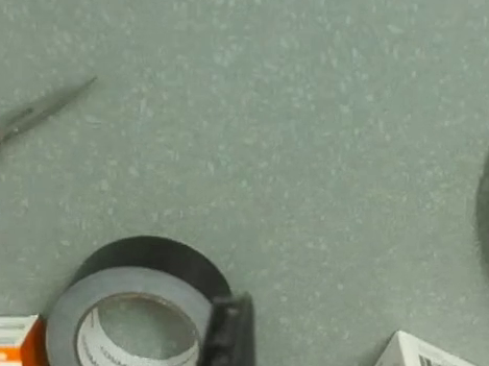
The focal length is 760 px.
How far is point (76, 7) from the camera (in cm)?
46.0
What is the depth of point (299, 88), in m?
0.48
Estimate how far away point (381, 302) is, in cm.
53.6
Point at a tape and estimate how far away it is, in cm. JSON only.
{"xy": [155, 269], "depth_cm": 46.4}
